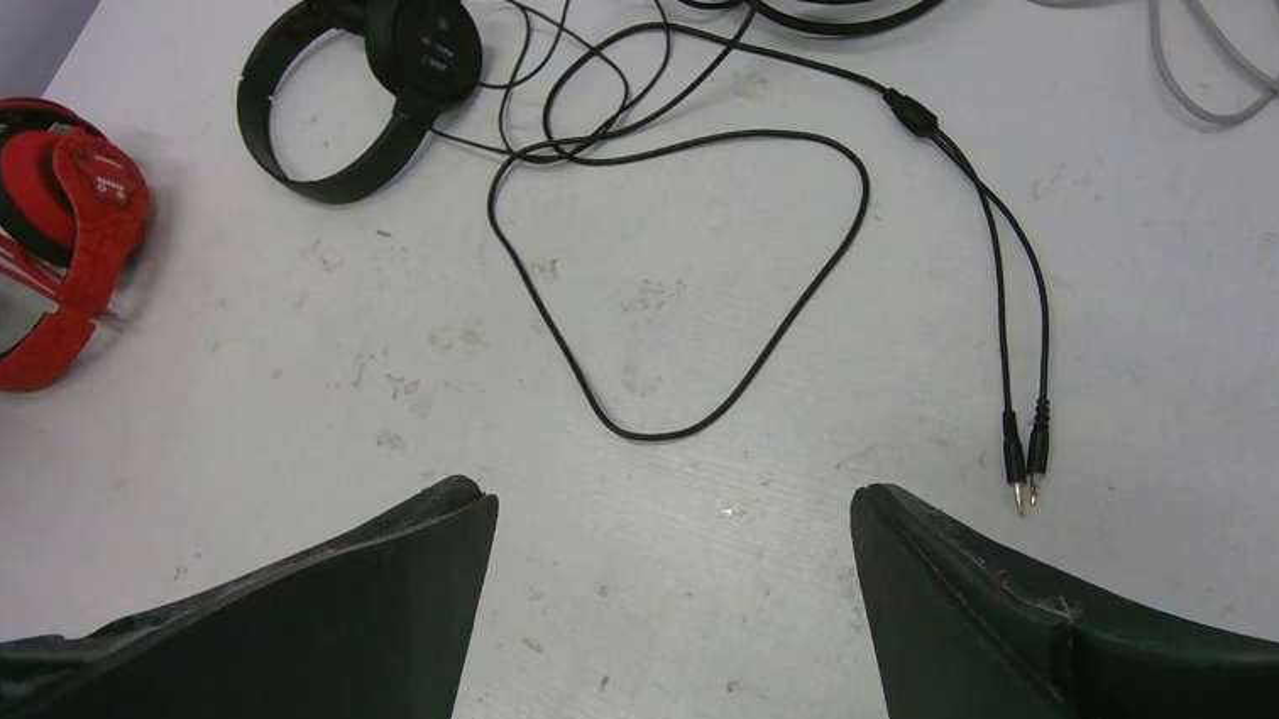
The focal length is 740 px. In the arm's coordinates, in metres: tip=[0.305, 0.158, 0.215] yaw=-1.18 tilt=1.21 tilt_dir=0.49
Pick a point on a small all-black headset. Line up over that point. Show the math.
Small all-black headset: pixel (422, 34)
Spot straight below the gripper: (791, 582)
Error right in the image ~ -0.202 m
Error up in the image ~ 0.328 m
Image right, in the arm's axes = (cos(yaw), sin(yaw)) = (cos(-1.18), sin(-1.18)) = (0.381, -0.925)
Image up, in the arm's axes = (-sin(yaw), cos(yaw)) = (0.925, 0.381)
Move = error right * image right + error up * image up = -0.202 * (0.381, -0.925) + 0.328 * (0.925, 0.381) = (0.226, 0.312) m
Target = tip + move = (0.305, 0.158) + (0.226, 0.312) = (0.531, 0.470) m
Distance to move = sqrt(0.226**2 + 0.312**2) = 0.385 m
Already lined up (within 0.02 m)? 0.385 >= 0.02, so no
